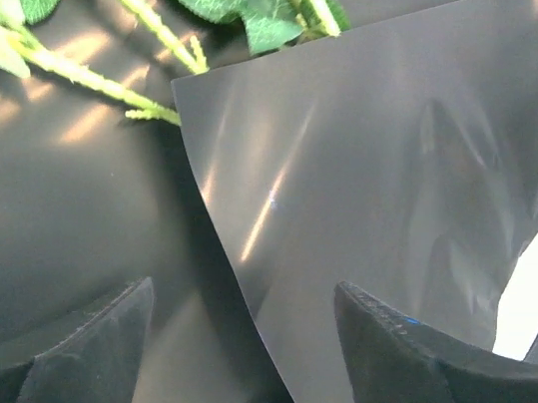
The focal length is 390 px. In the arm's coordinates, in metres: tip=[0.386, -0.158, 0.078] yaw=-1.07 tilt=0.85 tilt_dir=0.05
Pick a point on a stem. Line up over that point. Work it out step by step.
Stem: at (177, 46)
Spot straight below the gripper: (194, 262)
Error right in the picture ≈ -0.014 m
Error up in the picture ≈ 0.095 m
Picture right, in the arm's axes = (cos(yaw), sin(yaw)) = (cos(-1.07), sin(-1.07)) = (0.480, -0.877)
Picture up, in the arm's axes = (-sin(yaw), cos(yaw)) = (0.877, 0.480)
Move = error right × picture right + error up × picture up = -0.014 × (0.480, -0.877) + 0.095 × (0.877, 0.480) = (0.077, 0.058) m
New position = tip + move = (0.386, -0.158) + (0.077, 0.058) = (0.463, -0.100) m
Length of the move = √(0.077² + 0.058²) = 0.096 m
Lined up already (within 0.02 m)? 0.096 ≥ 0.02, so no
